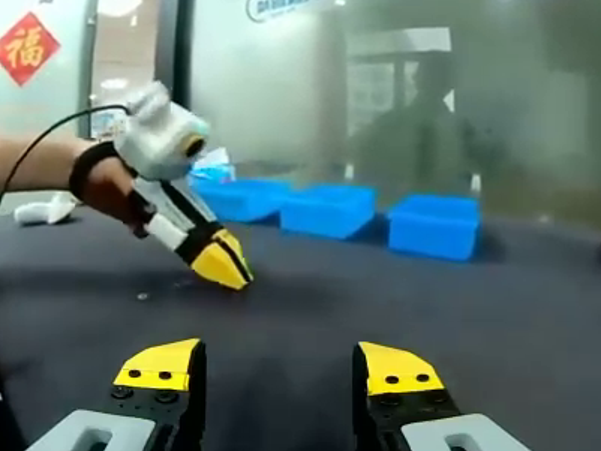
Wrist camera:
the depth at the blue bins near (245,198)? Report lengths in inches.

20.1in or so.

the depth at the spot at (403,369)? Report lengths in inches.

3.5in or so.

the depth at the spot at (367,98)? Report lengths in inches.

25.8in or so.

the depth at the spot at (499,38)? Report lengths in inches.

18.3in or so.

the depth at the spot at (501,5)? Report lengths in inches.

17.1in or so.

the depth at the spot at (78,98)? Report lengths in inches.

53.5in or so.

